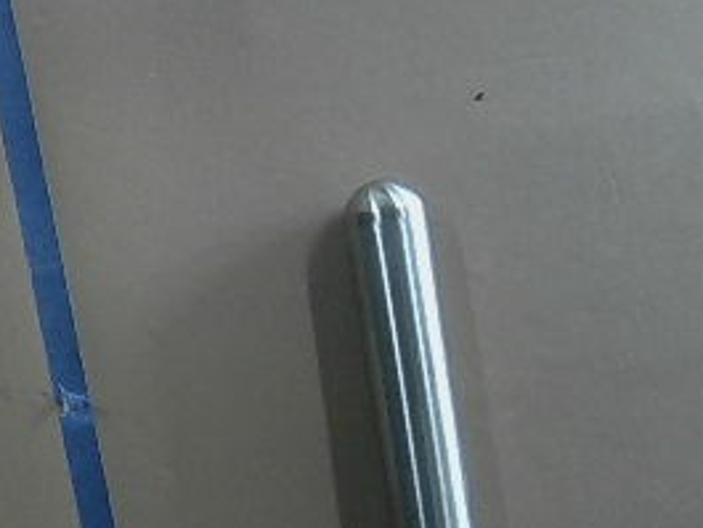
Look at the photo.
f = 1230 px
<question>Tell me if the point at (232,46) is nearer to the camera than 21 centimetres. Write 1 for yes and 0 for no.</question>
<answer>0</answer>
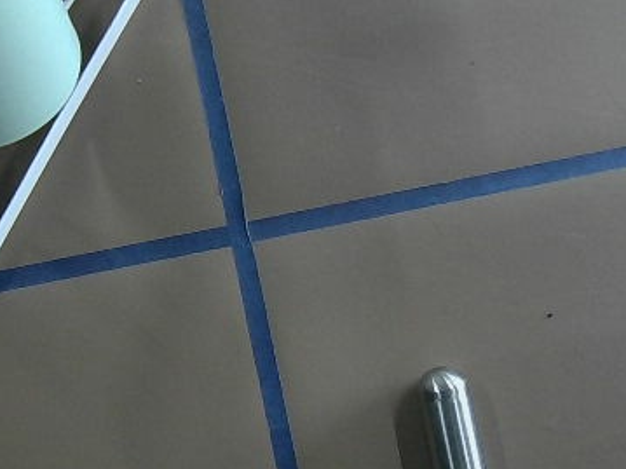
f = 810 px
<question>Tell me if the point at (588,18) is nearer to the camera than 19 centimetres. Write 1 for yes and 0 for no.</question>
<answer>0</answer>
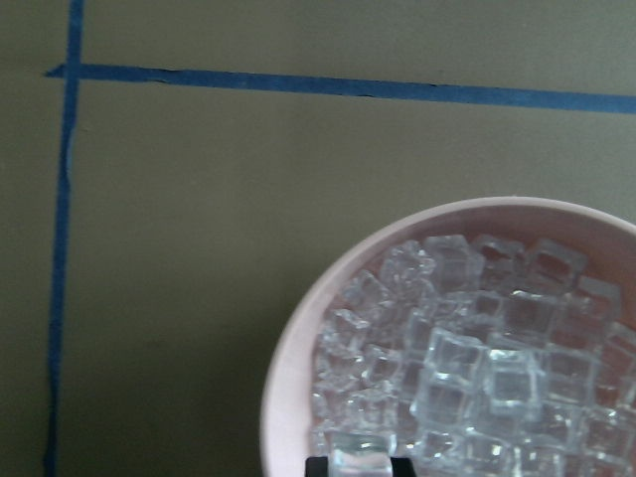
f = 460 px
<question>Tell me if the point at (142,261) is nearer to the camera than 20 centimetres. Write 1 for yes and 0 for no.</question>
<answer>0</answer>
